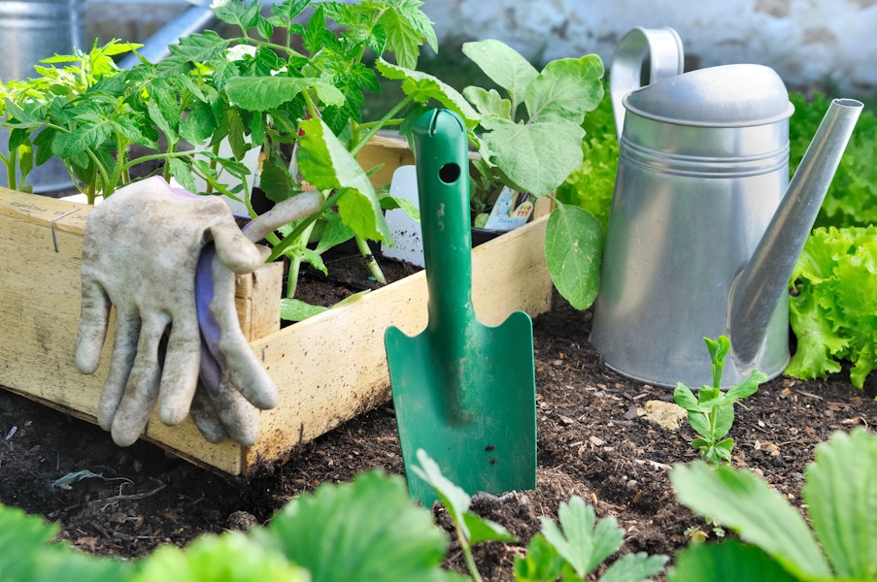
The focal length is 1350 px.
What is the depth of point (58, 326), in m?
0.996
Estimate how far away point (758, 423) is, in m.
1.072
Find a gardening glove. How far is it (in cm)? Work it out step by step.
Position in the image: (157, 304)
Opposite edges: (136, 439), (159, 177)
Size in the image = sqrt((159 - 136)**2 + (439 - 177)**2) = 263 px
True size ~ 17.1 cm
Distance from the camera = focal length * true size / size in the image = 1350 * 17.1 / 263 = 87.8 cm
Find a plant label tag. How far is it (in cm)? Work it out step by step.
Position in the image: (510, 210)
Opposite edges: (487, 228), (530, 194)
Size in the image = sqrt((530 - 487)**2 + (228 - 194)**2) = 55 px
True size ~ 4.9 cm
Distance from the camera = focal length * true size / size in the image = 1350 * 4.9 / 55 = 120.3 cm
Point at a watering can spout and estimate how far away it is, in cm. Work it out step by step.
Position in the image: (787, 235)
Opposite edges: (734, 357), (849, 99)
Size in the image = sqrt((849 - 734)**2 + (357 - 99)**2) = 282 px
True size ~ 21.9 cm
Distance from the camera = focal length * true size / size in the image = 1350 * 21.9 / 282 = 104.8 cm
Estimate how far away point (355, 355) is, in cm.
101.9
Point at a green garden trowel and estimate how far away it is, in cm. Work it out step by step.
Position in the image: (455, 348)
Opposite edges: (434, 110), (475, 491)
Size in the image = sqrt((475 - 434)**2 + (491 - 110)**2) = 383 px
True size ~ 26.8 cm
Distance from the camera = focal length * true size / size in the image = 1350 * 26.8 / 383 = 94.5 cm
